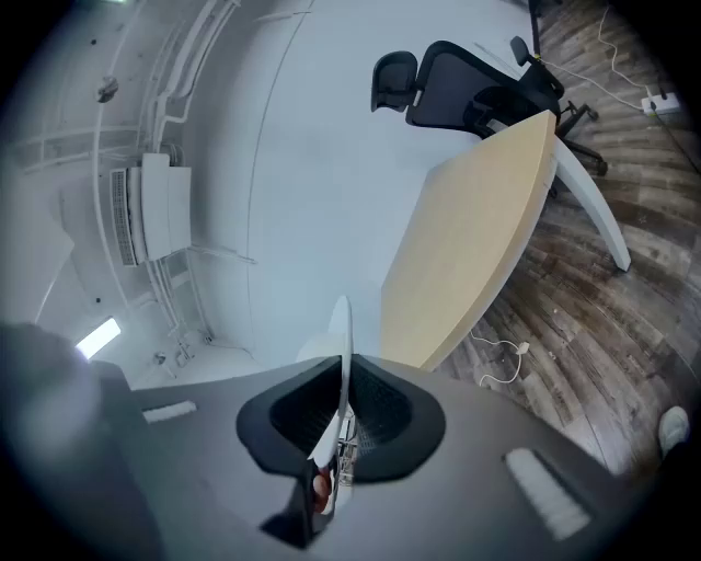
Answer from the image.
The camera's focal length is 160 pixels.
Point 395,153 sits 0.96 meters from the camera.
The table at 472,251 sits 0.37 meters from the camera.
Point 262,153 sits 1.10 meters from the camera.
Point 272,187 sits 1.22 meters from the camera.
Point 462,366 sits 1.04 meters from the camera.
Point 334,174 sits 1.10 meters from the camera.
